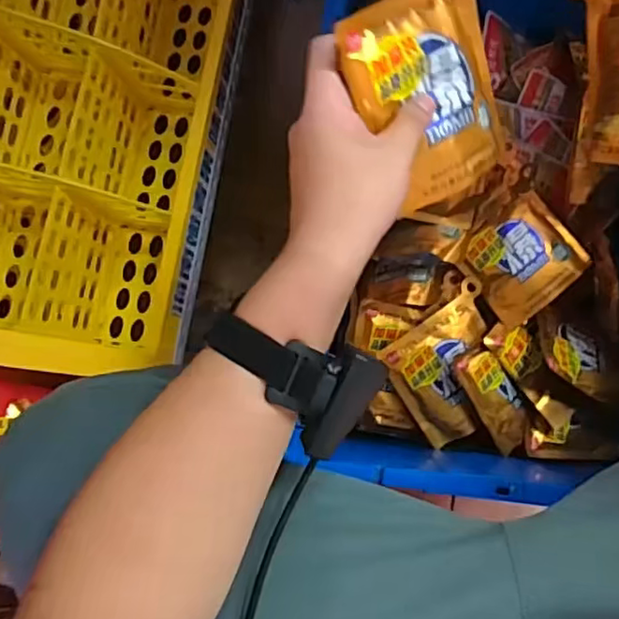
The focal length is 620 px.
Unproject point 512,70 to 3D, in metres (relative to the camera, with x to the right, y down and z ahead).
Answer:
(0.256, -0.298, 0.726)

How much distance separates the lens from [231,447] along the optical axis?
1.098 ft

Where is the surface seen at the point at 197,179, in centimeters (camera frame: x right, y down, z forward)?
(-11.9, -14.8, 70.1)

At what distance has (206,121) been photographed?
701 millimetres

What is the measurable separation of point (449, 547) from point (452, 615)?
1.68 inches

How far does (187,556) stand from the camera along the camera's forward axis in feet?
1.07

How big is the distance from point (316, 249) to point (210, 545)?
0.17 m

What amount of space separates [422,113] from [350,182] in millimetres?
86

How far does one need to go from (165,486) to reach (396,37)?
29.6 cm

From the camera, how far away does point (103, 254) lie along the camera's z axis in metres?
0.74

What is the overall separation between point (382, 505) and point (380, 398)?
24.9 cm

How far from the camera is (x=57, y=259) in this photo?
66.2 centimetres

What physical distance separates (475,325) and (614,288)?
158mm

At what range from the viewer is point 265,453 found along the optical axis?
0.35 meters

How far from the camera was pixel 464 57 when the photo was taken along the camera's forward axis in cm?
40.8

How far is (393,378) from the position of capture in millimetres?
676

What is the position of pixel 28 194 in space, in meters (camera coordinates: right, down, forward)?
(-0.307, -0.132, 0.726)

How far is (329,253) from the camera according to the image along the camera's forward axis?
34.6 cm
